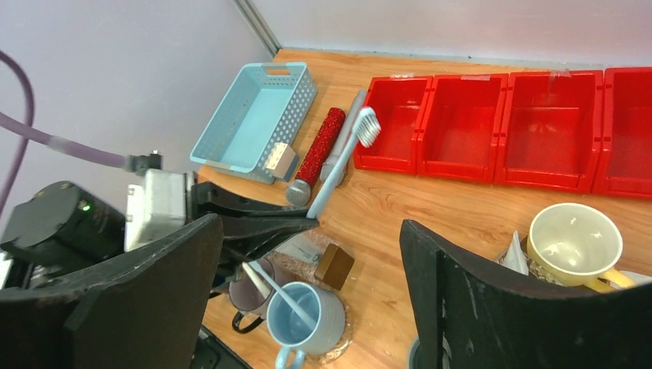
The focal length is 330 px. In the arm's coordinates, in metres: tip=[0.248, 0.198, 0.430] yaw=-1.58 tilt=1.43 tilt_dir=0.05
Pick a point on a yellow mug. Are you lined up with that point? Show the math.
Yellow mug: at (573, 238)
Going straight down, the gripper lands at: (432, 331)
Gap right in the image ≈ 0.193 m
Gap up in the image ≈ 0.090 m
Image right, in the arm's axes = (cos(yaw), sin(yaw)) = (cos(-1.58), sin(-1.58)) = (-0.009, -1.000)
Image up, in the arm's axes = (-sin(yaw), cos(yaw)) = (1.000, -0.009)
Move = gap right × image right + gap up × image up = 0.193 × (-0.009, -1.000) + 0.090 × (1.000, -0.009) = (0.088, -0.194) m
Goal = tip + move = (0.248, 0.198) + (0.088, -0.194) = (0.336, 0.004) m
Distance to move = √(0.088² + (-0.194)²) = 0.213 m
Lined up (within 0.02 m)? 0.213 ≥ 0.02, so no
